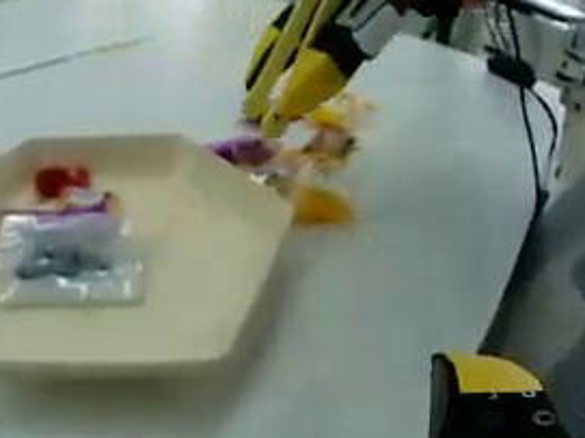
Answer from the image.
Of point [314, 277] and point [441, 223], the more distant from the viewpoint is point [441, 223].
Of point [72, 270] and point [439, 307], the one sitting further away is point [439, 307].
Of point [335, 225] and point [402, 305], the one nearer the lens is point [402, 305].
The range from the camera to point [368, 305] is 0.260 meters.
